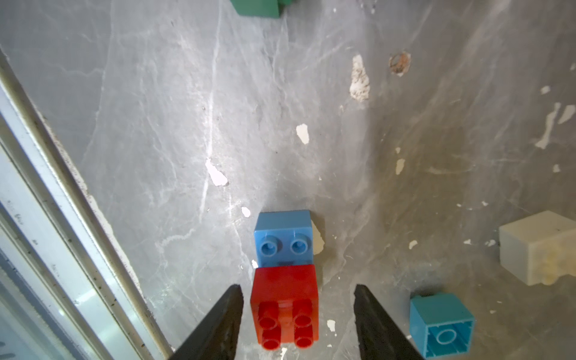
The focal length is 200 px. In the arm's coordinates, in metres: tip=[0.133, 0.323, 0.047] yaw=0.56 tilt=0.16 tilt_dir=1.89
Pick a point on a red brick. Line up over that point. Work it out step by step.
Red brick: pixel (285, 299)
Going straight down, the gripper lands at: (295, 288)
Error right in the image ≈ -0.005 m
Error up in the image ≈ -0.002 m
Image right, in the arm's axes = (cos(yaw), sin(yaw)) = (cos(0.56), sin(0.56)) = (0.847, 0.531)
Image up, in the arm's axes = (-sin(yaw), cos(yaw)) = (-0.531, 0.847)
Move = error right · image right + error up · image up = -0.005 · (0.847, 0.531) + (-0.002) · (-0.531, 0.847) = (-0.003, -0.004) m
Target = tip + move = (0.133, 0.323) + (-0.003, -0.004) = (0.130, 0.319) m
Distance to move = √((-0.003)² + (-0.004)²) = 0.005 m
Already lined up (within 0.02 m)? 0.005 < 0.02, so yes
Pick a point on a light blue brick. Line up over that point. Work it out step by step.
Light blue brick: pixel (282, 240)
Going straight down, the gripper lands at: (295, 288)
Error right in the image ≈ -0.006 m
Error up in the image ≈ 0.015 m
Image right, in the arm's axes = (cos(yaw), sin(yaw)) = (cos(0.56), sin(0.56)) = (0.847, 0.531)
Image up, in the arm's axes = (-sin(yaw), cos(yaw)) = (-0.531, 0.847)
Move = error right · image right + error up · image up = -0.006 · (0.847, 0.531) + 0.015 · (-0.531, 0.847) = (-0.013, 0.010) m
Target = tip + move = (0.133, 0.323) + (-0.013, 0.010) = (0.120, 0.333) m
Distance to move = √((-0.013)² + 0.010²) = 0.016 m
Already lined up (within 0.02 m)? 0.016 < 0.02, so yes
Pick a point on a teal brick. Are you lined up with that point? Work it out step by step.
Teal brick: pixel (443, 324)
Going straight down, the gripper lands at: (295, 288)
Error right in the image ≈ 0.098 m
Error up in the image ≈ -0.046 m
Image right, in the arm's axes = (cos(yaw), sin(yaw)) = (cos(0.56), sin(0.56)) = (0.847, 0.531)
Image up, in the arm's axes = (-sin(yaw), cos(yaw)) = (-0.531, 0.847)
Move = error right · image right + error up · image up = 0.098 · (0.847, 0.531) + (-0.046) · (-0.531, 0.847) = (0.107, 0.013) m
Target = tip + move = (0.133, 0.323) + (0.107, 0.013) = (0.240, 0.336) m
Distance to move = √(0.107² + 0.013²) = 0.108 m
Lined up (within 0.02 m)? 0.108 ≥ 0.02, so no
